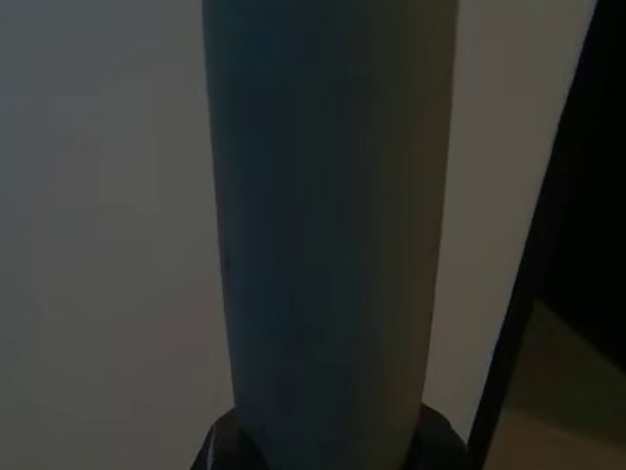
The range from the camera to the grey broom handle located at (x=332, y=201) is 2.5 inches.
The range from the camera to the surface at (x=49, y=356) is 19.6 inches.
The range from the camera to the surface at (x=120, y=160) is 18.1 inches.
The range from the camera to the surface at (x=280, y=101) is 2.5 inches.
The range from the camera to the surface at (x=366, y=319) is 2.7 inches.
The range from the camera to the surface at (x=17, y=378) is 19.5 inches.
